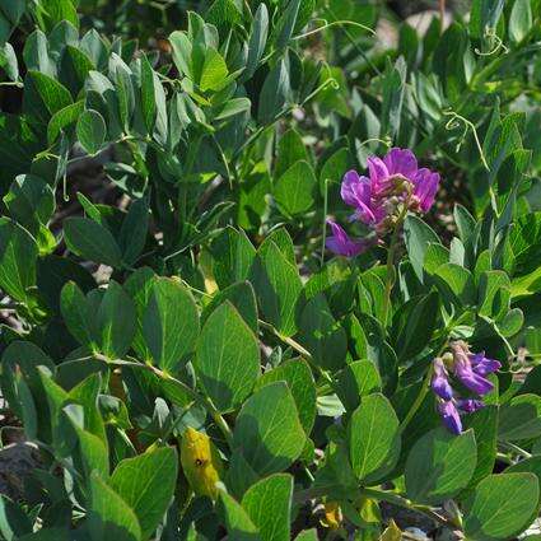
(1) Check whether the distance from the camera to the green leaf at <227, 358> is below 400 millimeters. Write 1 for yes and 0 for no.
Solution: 0
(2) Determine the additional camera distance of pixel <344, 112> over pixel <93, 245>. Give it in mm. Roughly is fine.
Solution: around 180 millimeters
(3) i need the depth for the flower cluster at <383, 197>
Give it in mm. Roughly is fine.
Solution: around 741 millimeters
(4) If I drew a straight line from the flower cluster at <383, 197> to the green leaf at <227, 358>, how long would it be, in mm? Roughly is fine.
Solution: around 87 millimeters
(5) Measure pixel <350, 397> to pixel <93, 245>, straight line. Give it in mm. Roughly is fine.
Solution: around 136 millimeters
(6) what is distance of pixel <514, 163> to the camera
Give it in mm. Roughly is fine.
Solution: around 794 millimeters
